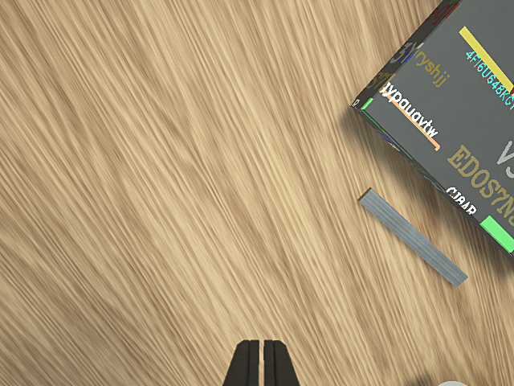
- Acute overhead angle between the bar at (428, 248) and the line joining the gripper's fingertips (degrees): 41°
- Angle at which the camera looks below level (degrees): 69°
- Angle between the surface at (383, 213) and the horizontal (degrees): 0°
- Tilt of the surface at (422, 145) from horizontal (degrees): 0°
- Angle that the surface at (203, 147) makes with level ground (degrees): 0°
